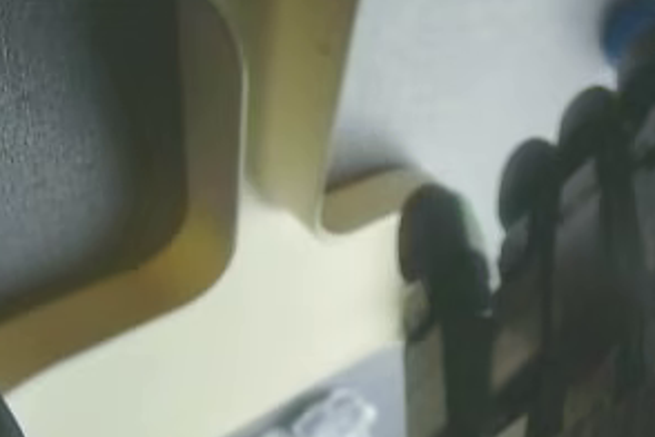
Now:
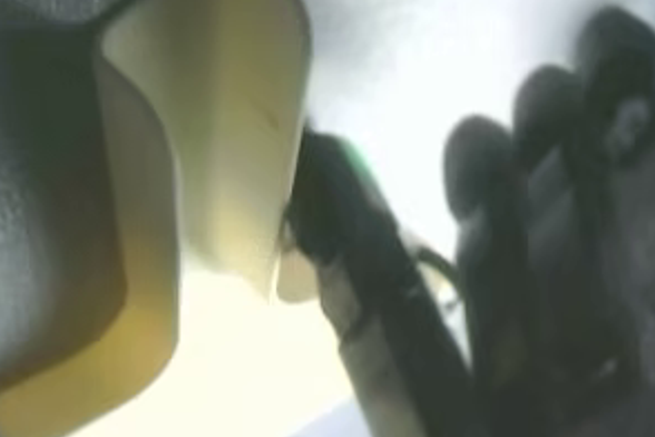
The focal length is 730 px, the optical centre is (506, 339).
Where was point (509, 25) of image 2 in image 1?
out of view
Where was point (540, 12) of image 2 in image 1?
out of view
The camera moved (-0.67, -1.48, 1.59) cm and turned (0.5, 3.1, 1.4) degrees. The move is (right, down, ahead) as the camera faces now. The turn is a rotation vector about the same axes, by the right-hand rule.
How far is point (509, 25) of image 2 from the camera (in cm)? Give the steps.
Same point in image 1: out of view, so can't triangulate
Depth ≈ 20.8 cm
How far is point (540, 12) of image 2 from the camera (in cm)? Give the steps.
Same point in image 1: out of view, so can't triangulate
Depth ≈ 21.7 cm
